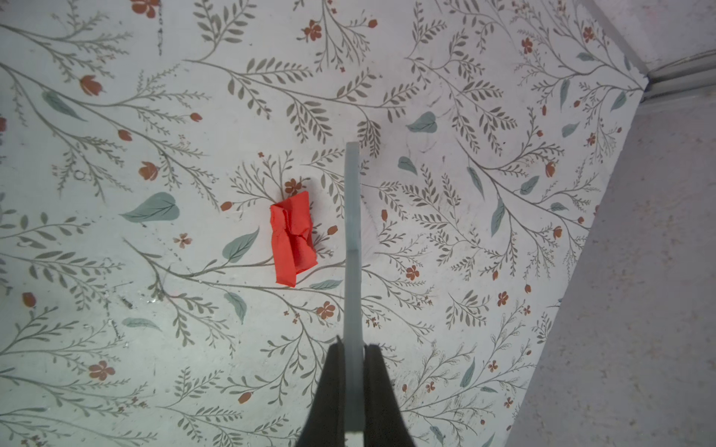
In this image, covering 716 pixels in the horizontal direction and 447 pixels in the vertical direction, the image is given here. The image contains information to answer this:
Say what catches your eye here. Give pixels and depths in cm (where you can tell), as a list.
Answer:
- red scrap [292, 239]: 19.1 cm
- brush [352, 232]

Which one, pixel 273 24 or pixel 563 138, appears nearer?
pixel 273 24

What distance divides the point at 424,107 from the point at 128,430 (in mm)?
343

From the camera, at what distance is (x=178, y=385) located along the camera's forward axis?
0.641ft

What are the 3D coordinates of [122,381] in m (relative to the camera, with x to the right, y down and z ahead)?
(-0.170, 0.112, 0.183)

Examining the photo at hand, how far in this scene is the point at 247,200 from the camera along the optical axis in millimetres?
195

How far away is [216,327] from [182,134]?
0.139 metres

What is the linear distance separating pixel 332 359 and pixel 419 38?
0.246m

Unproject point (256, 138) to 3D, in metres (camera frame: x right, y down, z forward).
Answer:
(-0.076, -0.057, 0.191)

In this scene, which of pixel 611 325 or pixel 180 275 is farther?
pixel 611 325

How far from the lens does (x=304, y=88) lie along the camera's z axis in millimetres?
197

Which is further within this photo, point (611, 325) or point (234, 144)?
point (611, 325)

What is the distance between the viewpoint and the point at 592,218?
0.323m

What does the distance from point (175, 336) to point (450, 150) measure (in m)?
0.278

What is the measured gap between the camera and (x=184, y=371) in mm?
195

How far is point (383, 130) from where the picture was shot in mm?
222

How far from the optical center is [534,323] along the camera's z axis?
0.313 meters

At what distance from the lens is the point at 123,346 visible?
181 mm
